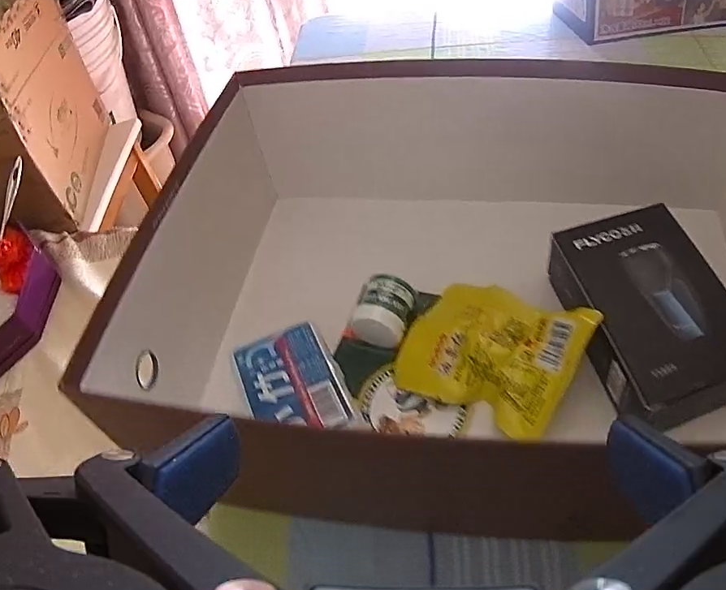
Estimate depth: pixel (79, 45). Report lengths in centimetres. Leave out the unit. 118.5
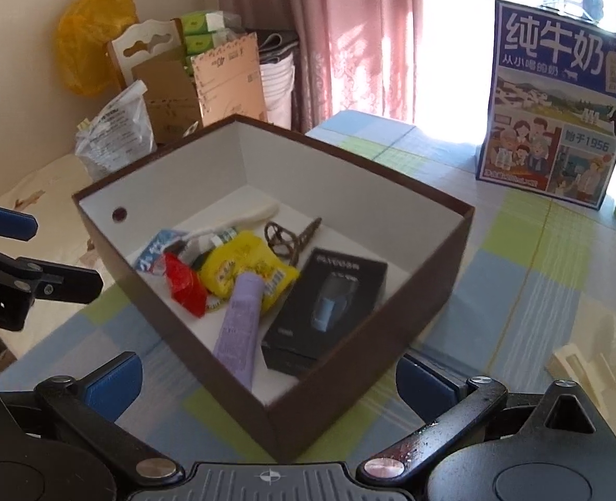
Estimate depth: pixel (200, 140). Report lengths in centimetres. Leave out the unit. 47.2
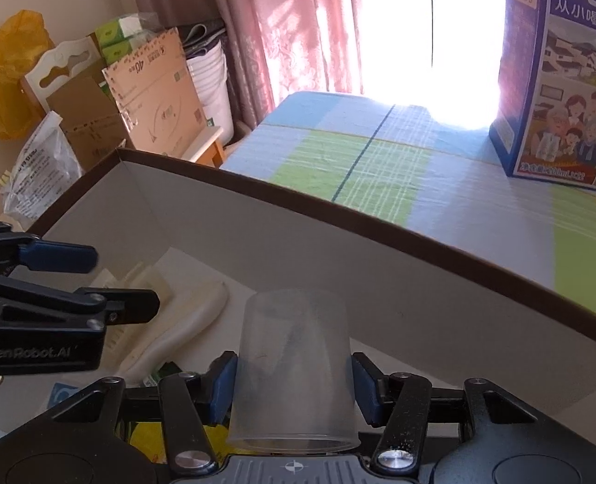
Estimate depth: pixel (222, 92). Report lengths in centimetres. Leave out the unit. 127.1
